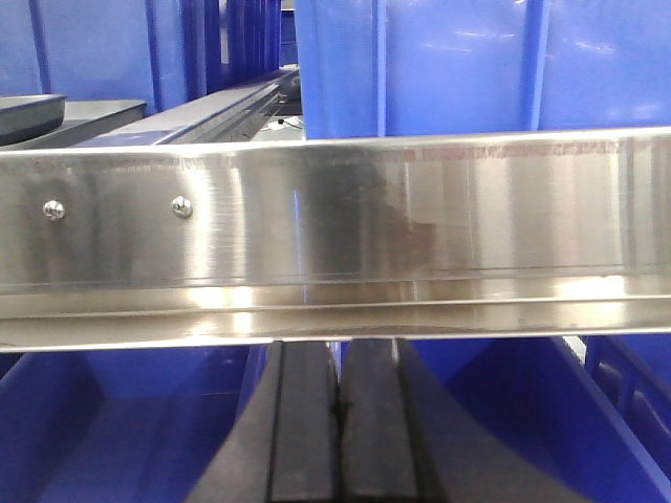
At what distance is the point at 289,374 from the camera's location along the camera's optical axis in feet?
0.315

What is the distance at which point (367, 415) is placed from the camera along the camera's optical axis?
0.284 ft

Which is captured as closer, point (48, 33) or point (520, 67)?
point (520, 67)

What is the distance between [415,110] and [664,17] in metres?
0.112

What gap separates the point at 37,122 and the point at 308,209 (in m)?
0.241

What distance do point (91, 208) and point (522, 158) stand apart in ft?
0.628

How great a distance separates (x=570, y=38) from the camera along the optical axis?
0.236 metres

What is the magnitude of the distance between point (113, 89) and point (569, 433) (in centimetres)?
73.3

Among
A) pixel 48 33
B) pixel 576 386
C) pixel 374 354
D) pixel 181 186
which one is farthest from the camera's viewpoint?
pixel 576 386

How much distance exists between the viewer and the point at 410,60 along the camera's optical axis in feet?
0.792

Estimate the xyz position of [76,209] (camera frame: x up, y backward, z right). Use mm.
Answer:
(11, -233, -115)

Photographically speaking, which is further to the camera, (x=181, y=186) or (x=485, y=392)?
(x=485, y=392)

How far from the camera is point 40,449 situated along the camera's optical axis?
31.13 inches

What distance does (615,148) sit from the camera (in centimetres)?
22.6

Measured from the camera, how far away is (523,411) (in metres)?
0.869

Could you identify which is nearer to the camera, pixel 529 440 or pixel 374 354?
pixel 374 354

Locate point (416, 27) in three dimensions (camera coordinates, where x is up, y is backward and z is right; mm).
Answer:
(93, -235, 37)

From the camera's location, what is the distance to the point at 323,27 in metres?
0.235

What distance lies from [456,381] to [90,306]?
2.499 ft

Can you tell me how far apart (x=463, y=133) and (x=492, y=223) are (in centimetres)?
4.6

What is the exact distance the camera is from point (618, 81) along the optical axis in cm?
24.4

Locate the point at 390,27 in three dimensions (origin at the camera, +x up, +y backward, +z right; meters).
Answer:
(0.093, -0.235, 0.025)

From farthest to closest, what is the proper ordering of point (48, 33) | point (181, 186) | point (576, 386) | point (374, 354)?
point (576, 386) → point (48, 33) → point (181, 186) → point (374, 354)
